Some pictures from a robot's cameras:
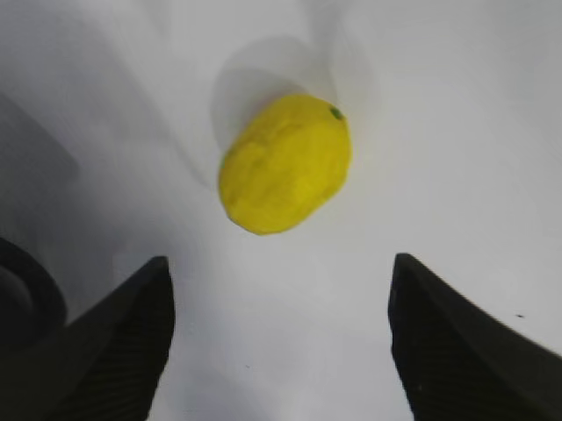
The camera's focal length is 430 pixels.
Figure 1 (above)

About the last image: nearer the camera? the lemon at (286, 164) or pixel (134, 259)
lemon at (286, 164)

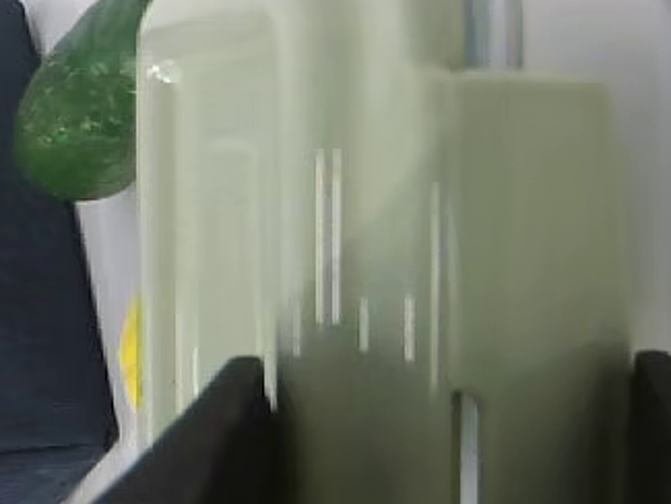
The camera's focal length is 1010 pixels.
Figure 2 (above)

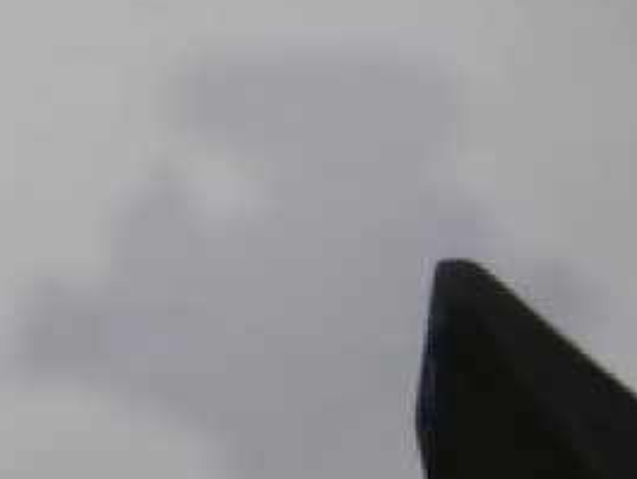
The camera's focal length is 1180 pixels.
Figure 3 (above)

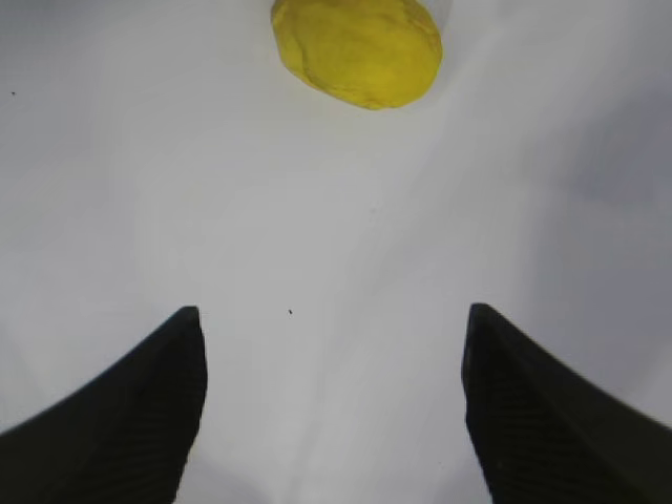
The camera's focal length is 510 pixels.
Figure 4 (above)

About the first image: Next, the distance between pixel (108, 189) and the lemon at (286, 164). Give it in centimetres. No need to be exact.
13

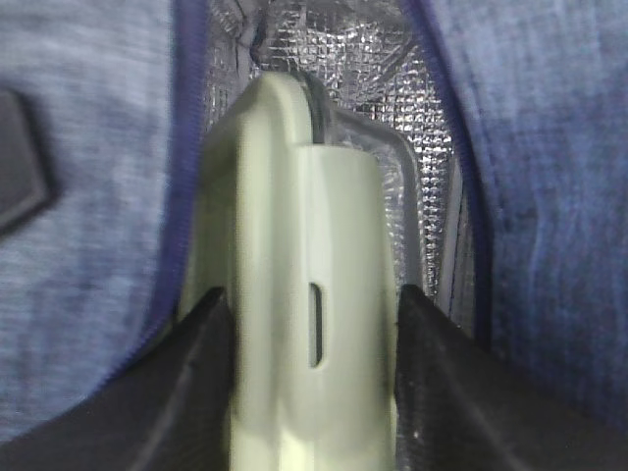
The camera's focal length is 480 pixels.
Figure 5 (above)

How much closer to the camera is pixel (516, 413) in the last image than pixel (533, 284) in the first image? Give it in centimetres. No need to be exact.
13

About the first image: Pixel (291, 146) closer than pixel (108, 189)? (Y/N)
Y

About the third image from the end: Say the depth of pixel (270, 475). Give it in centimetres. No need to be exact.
35

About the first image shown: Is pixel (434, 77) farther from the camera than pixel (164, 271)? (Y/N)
Y

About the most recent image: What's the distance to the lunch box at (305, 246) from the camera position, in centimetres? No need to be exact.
9

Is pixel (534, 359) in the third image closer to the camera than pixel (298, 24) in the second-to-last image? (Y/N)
Y

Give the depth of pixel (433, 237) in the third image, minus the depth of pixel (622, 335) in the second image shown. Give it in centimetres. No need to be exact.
30

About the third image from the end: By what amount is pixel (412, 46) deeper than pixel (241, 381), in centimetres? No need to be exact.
7

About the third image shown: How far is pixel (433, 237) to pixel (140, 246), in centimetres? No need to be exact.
10

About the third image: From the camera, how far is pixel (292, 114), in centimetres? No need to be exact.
42

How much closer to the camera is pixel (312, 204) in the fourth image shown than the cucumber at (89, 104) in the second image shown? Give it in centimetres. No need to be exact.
4

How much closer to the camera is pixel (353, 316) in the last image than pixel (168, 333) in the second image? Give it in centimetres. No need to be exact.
6

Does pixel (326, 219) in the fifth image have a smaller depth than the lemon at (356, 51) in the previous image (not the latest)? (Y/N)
Y

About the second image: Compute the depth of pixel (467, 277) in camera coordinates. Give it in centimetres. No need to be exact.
9

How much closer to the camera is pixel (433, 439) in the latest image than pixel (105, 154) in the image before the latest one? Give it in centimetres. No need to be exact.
14

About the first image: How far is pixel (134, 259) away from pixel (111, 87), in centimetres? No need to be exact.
10

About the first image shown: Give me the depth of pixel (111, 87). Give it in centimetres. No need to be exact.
22

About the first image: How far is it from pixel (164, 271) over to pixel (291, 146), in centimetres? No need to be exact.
7

